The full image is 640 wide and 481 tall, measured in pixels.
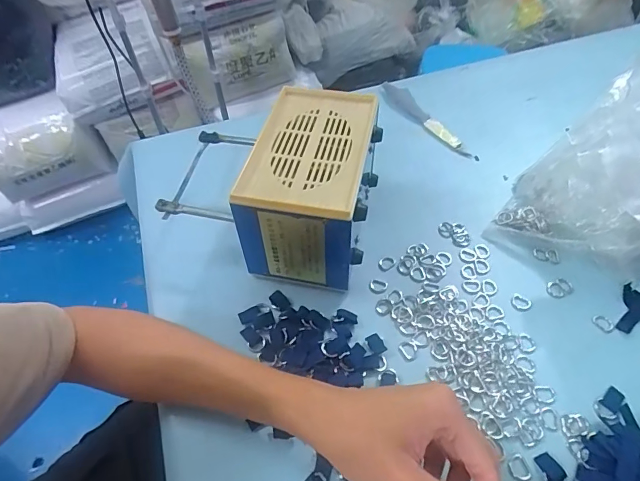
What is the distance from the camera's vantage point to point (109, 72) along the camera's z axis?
1.185 m

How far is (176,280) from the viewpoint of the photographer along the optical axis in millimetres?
448

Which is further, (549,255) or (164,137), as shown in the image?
(164,137)

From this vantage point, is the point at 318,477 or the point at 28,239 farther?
the point at 28,239

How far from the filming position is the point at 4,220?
55.23 inches

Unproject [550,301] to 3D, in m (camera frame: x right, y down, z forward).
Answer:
(0.239, 0.063, 0.428)

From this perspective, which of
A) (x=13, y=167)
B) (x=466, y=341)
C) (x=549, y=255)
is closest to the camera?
(x=466, y=341)

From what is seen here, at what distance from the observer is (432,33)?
1634mm

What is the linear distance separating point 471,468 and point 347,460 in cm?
7.9

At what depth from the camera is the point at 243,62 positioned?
1.234 meters

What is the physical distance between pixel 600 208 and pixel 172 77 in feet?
4.076

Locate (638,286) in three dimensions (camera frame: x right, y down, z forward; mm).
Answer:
(323, 47, 419)

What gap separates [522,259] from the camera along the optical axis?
0.461 metres

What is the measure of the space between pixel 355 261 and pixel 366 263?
31mm

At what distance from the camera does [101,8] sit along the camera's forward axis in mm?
916

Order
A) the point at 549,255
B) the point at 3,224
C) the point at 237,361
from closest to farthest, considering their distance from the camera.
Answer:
the point at 237,361 < the point at 549,255 < the point at 3,224

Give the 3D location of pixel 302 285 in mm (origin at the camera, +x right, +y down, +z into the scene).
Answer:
(-19, 48, 442)

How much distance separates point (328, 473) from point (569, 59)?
0.677m

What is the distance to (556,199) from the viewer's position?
45.9cm

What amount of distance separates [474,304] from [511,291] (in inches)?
1.78

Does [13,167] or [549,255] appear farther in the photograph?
[13,167]

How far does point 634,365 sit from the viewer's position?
377 millimetres

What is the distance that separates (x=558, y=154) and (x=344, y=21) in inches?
46.51
